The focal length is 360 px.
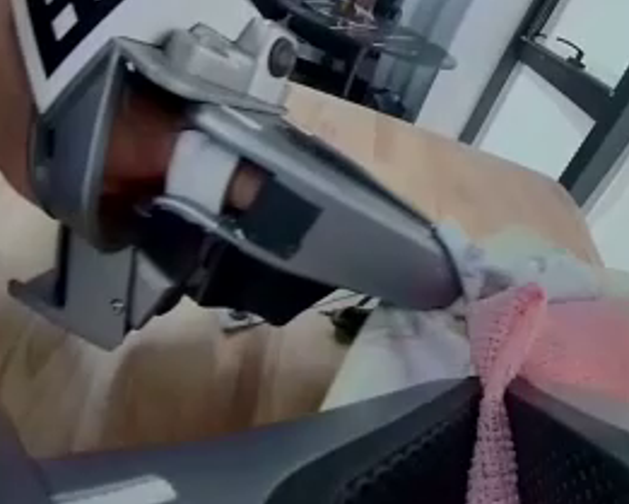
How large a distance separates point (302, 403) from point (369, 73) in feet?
7.982

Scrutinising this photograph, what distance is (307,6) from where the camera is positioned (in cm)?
117.9

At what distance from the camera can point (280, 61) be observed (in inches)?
5.94

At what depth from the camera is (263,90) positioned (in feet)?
0.496

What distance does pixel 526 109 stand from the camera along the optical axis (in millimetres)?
1243

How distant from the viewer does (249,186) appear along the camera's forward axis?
11.7 centimetres

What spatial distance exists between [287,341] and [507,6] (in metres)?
1.761

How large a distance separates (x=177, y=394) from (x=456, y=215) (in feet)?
1.075

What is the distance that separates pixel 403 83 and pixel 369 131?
6.664 ft

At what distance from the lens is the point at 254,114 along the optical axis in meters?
0.131

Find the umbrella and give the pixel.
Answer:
(420, 343)

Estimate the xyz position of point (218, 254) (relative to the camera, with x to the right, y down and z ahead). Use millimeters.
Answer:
(-41, 1, 167)

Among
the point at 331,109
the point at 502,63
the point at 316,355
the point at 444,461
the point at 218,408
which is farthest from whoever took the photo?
the point at 502,63

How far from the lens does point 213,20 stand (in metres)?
0.119

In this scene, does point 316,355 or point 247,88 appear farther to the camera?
point 316,355

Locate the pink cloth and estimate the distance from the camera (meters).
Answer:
(502, 415), 0.090 meters

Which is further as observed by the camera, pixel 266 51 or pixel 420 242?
pixel 266 51

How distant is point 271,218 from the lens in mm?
115

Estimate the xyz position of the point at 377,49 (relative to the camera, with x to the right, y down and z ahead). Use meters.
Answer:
(0.163, -0.675, 1.122)
